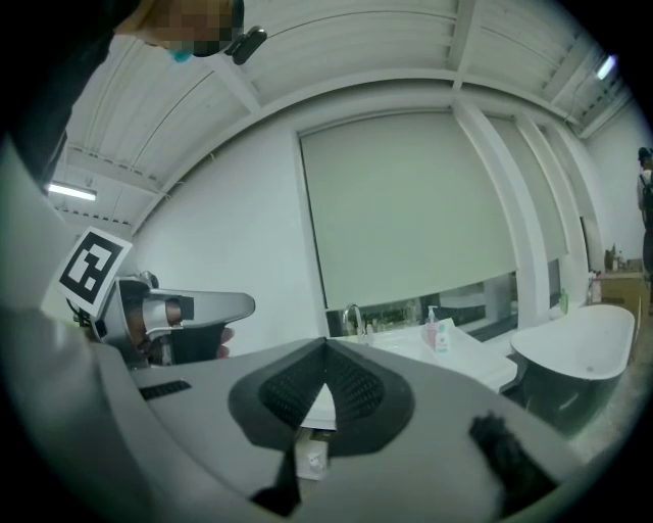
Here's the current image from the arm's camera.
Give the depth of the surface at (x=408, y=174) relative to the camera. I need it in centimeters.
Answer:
It's roughly 94.8 cm from the lens.
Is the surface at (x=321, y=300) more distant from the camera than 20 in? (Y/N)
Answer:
Y
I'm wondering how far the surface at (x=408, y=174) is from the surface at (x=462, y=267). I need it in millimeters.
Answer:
755 mm or so.
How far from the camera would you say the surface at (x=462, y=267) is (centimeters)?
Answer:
It's about 82.8 cm away.
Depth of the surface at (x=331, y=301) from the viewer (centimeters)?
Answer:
It's roughly 103.3 cm from the lens.
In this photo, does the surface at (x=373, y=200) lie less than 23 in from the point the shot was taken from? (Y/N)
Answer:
N
